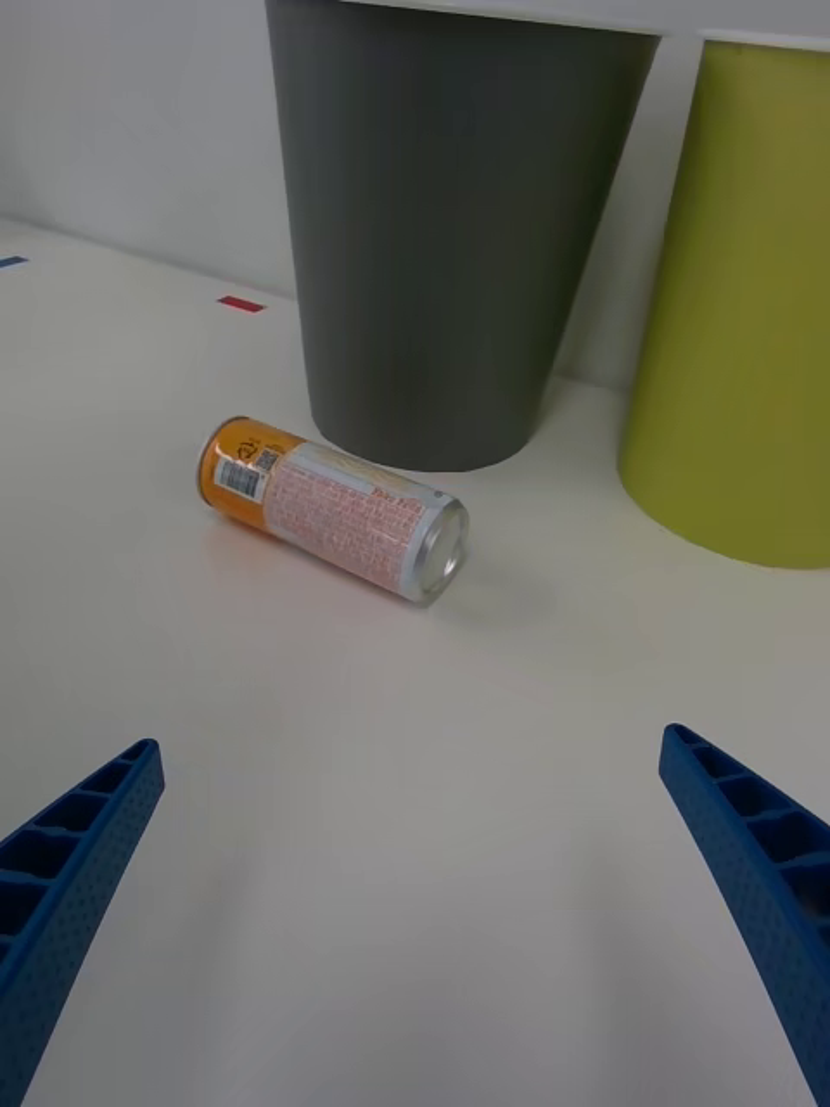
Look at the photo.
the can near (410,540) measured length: 5.6 inches
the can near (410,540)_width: 2.0 inches
